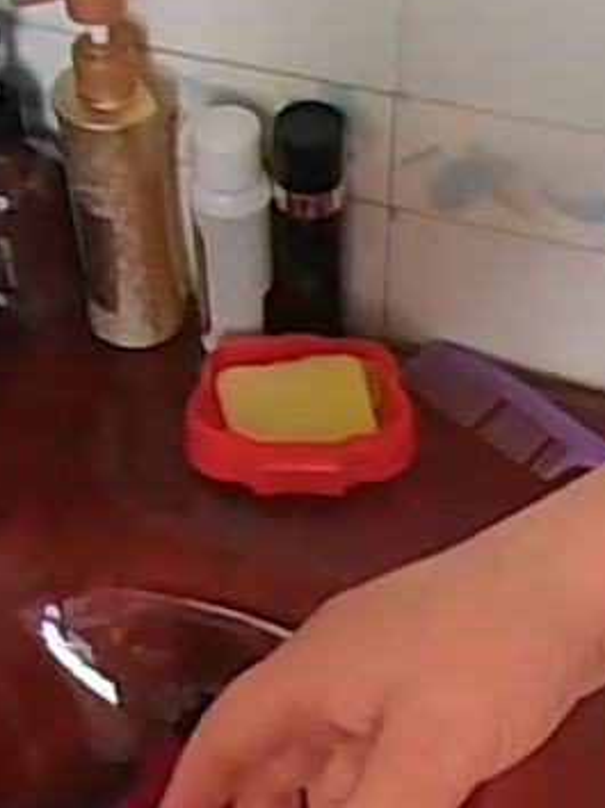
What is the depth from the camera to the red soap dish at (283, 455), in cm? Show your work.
Opposite edges: (184, 416), (415, 416)
Physical span across the line of sight ≈ 12.6 cm
Apparent span = 415 - 184 = 231 px
Focal length ≈ 1360 px
Distance from the camera = focal length · physical span / apparent span = 1360 · 12.6 / 231 = 74.2 cm
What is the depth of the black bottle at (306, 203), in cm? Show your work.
Opposite edges: (309, 99), (305, 334)
Physical span across the line of sight ≈ 12.7 cm
Apparent span = √((309 - 305)² + (334 - 99)²) = 235 px
Distance from the camera = focal length · physical span / apparent span = 1360 · 12.7 / 235 = 73.5 cm
